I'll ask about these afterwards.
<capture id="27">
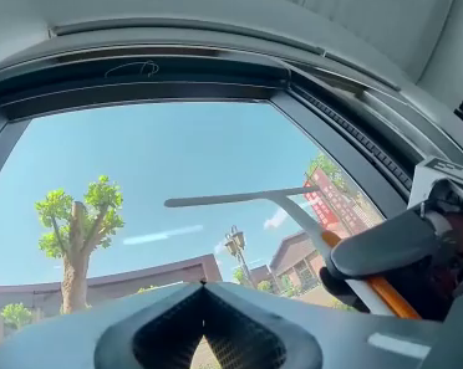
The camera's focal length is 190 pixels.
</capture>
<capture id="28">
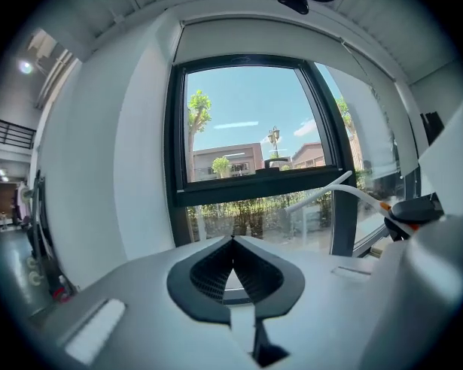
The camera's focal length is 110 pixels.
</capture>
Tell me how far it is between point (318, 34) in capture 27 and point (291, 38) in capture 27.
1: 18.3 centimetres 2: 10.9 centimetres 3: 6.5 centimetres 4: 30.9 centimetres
4: 30.9 centimetres
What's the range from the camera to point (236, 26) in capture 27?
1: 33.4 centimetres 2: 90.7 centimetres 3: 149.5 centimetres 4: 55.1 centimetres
2: 90.7 centimetres
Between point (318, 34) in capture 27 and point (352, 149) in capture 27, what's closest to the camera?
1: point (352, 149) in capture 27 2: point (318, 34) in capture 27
1: point (352, 149) in capture 27
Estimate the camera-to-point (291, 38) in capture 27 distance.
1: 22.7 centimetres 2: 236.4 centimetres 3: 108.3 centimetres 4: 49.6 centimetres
3: 108.3 centimetres
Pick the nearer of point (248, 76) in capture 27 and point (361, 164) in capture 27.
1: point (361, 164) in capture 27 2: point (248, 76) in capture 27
1: point (361, 164) in capture 27
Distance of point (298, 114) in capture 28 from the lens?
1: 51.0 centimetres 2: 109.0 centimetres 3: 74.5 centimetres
1: 51.0 centimetres
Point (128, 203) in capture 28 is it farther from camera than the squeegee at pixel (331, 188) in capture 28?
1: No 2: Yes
2: Yes
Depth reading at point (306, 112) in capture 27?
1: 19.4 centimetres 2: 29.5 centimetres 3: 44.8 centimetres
3: 44.8 centimetres
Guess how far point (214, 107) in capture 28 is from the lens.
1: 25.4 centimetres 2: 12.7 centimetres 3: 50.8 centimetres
3: 50.8 centimetres
